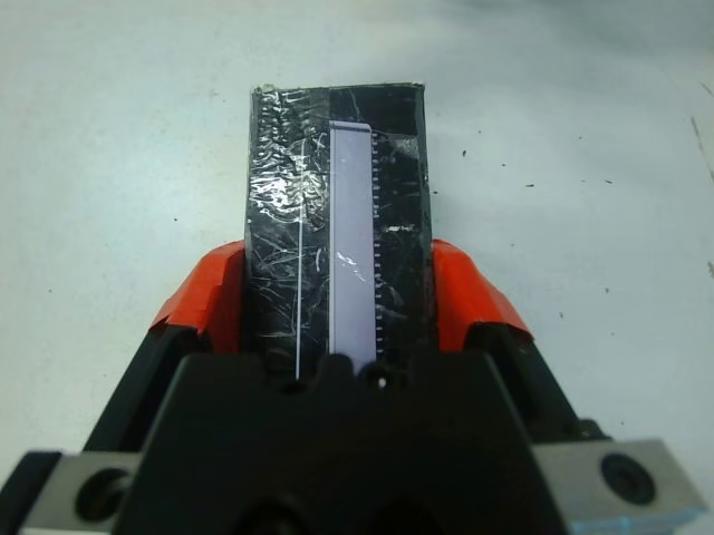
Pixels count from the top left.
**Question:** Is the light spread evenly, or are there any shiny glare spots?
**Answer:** Glare on the shiny black wrapping

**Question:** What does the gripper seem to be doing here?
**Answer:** Gripping a black rectangular object

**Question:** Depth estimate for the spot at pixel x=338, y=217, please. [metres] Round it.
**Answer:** 0.11m.

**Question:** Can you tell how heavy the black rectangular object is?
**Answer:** No, the photo can't show how much it weighs.

